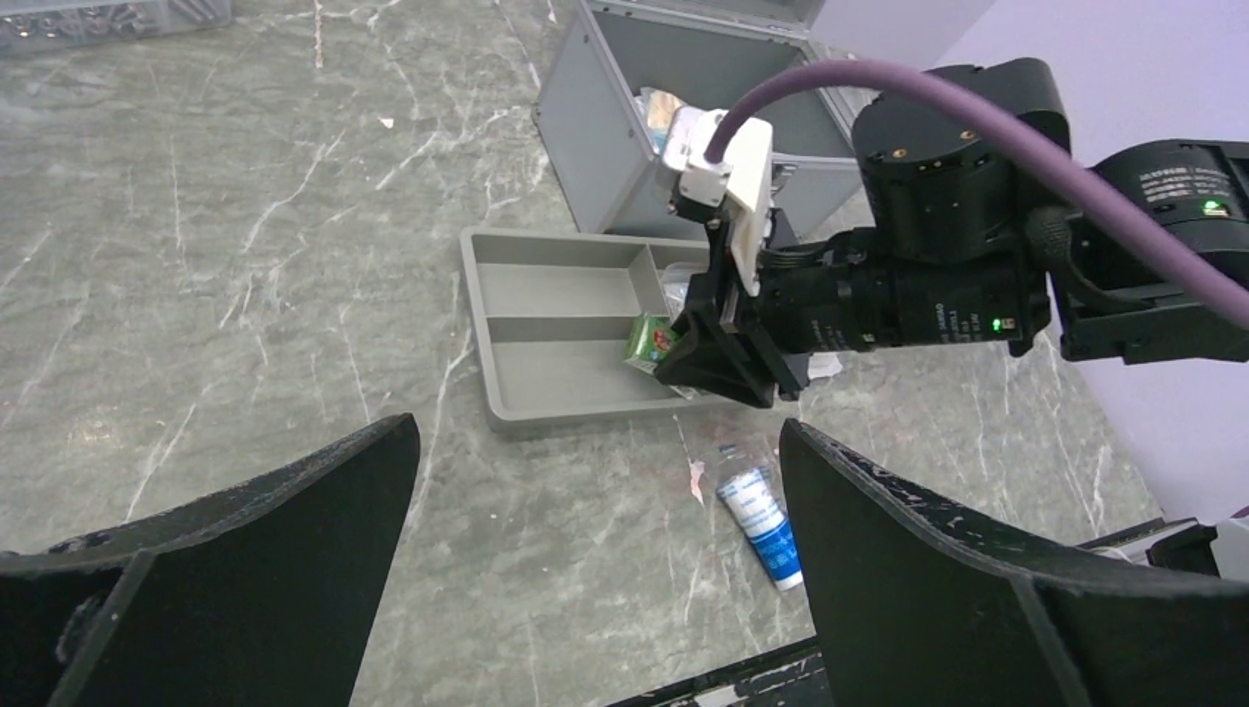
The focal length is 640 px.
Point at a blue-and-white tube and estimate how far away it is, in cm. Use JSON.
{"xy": [743, 492], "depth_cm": 43.9}
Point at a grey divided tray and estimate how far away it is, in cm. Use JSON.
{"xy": [561, 287], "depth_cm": 48.8}
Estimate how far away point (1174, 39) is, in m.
0.71
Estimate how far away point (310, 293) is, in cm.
39.9
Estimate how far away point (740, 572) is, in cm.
43.8
